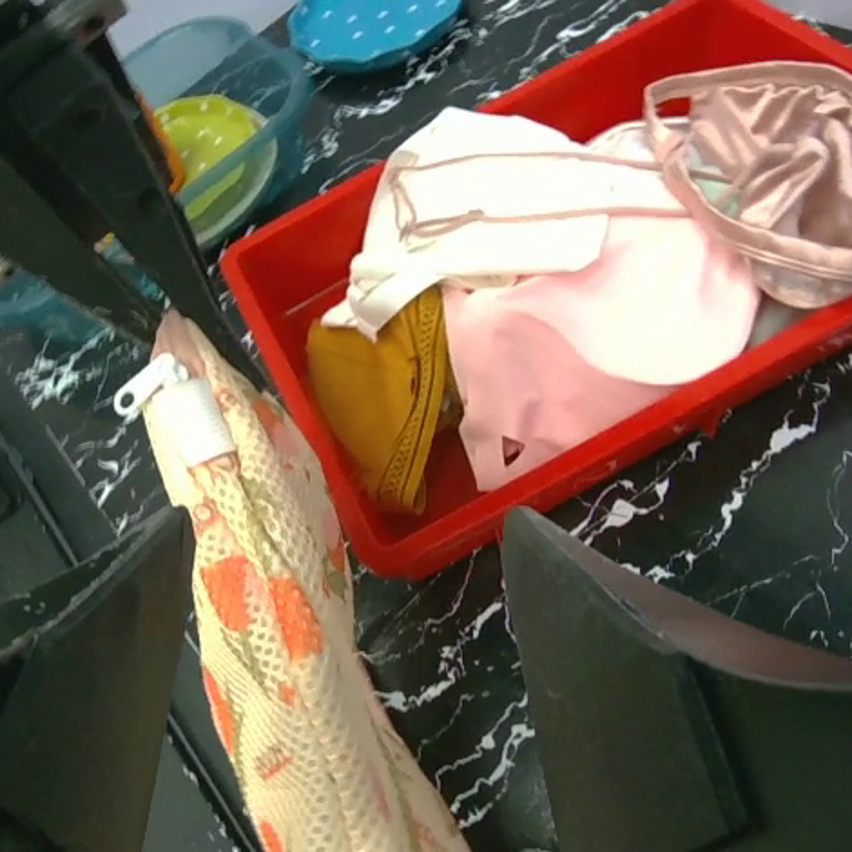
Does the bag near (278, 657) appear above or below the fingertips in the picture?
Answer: The bag near (278, 657) appears below the fingertips in the picture.
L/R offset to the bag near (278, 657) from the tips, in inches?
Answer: 0.7 in to the left, more or less.
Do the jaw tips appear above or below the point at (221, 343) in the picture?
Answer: In the picture, the jaw tips are below the point at (221, 343).
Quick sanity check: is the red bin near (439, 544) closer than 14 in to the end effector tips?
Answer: yep
